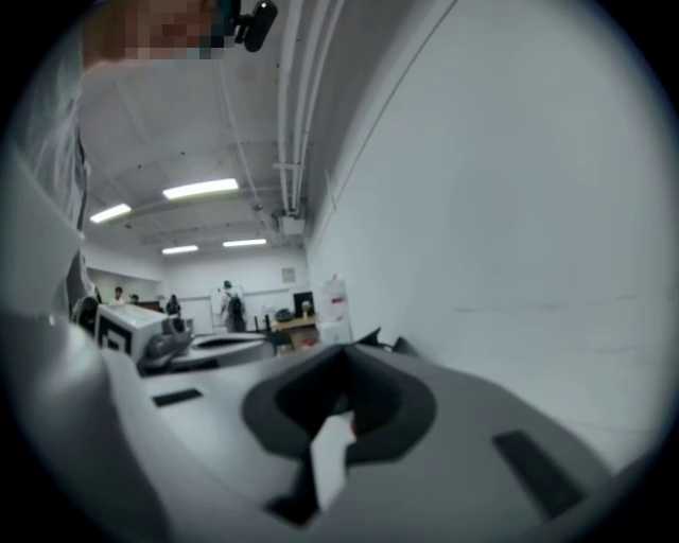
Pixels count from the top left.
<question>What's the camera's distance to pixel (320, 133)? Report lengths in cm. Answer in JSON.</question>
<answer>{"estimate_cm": 200.6}</answer>
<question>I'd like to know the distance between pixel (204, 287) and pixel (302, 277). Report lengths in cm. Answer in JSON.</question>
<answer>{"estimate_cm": 379.9}</answer>
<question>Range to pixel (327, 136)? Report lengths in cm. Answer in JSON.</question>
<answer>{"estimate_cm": 181.6}</answer>
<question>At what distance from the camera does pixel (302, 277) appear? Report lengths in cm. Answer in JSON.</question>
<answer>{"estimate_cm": 583.8}</answer>
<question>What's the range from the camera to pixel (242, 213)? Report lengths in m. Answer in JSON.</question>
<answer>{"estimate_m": 3.516}</answer>
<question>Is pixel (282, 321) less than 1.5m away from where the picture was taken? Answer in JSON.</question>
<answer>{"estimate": false}</answer>
